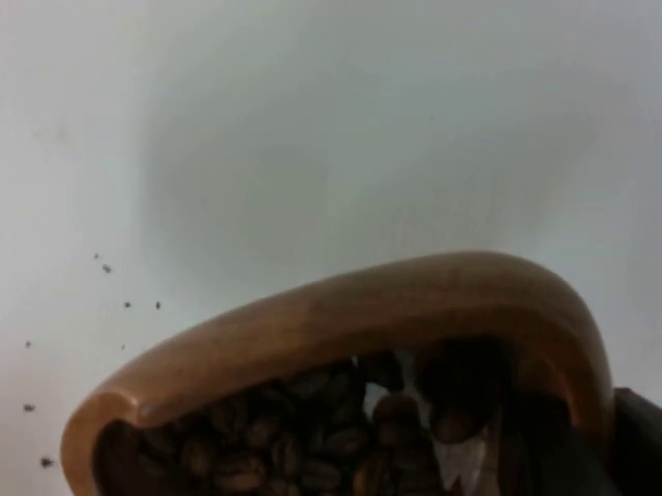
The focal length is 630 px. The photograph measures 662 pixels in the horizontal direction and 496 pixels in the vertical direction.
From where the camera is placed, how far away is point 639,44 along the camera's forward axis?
153 millimetres

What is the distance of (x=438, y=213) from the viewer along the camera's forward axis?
169 mm

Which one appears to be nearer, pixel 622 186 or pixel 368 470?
pixel 368 470

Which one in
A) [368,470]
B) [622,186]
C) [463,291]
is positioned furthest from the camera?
[622,186]

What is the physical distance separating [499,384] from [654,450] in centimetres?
2.5

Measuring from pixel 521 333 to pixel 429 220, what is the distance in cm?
8.0

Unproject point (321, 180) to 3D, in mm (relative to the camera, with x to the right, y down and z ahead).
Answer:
(-2, -23, 169)

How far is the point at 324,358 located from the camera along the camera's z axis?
0.096 meters

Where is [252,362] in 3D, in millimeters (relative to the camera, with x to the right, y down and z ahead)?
(-12, 15, 97)

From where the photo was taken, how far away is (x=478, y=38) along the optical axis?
15.6cm

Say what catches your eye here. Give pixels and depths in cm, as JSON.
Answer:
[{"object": "beans", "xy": [322, 439], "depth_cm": 11.5}]

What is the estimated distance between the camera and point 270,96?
164 mm

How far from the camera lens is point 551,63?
0.156m

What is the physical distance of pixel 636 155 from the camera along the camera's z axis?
16.1 centimetres

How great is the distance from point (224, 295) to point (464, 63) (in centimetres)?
9.0

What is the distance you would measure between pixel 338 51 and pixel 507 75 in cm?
4.2

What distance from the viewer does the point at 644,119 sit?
0.158 m

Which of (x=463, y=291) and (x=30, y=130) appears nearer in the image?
(x=463, y=291)
